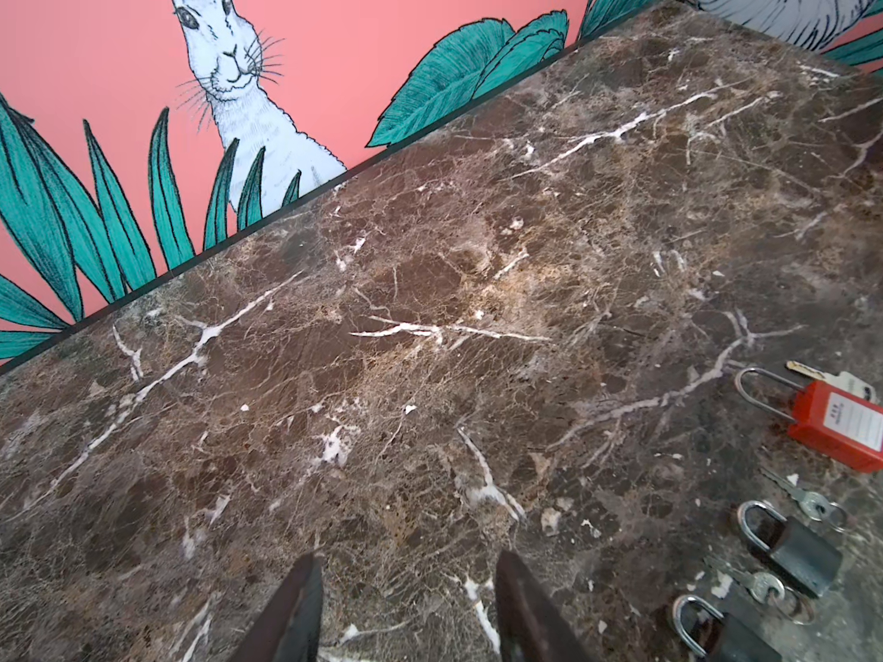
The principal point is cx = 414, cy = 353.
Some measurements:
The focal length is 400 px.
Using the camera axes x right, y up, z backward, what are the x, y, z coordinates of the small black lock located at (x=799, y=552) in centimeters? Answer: (23.4, -11.4, -23.6)
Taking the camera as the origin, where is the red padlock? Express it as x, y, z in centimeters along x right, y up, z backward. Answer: (28.5, -4.9, -26.0)
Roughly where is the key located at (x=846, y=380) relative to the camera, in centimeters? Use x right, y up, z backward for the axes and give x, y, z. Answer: (32.3, -2.5, -29.1)
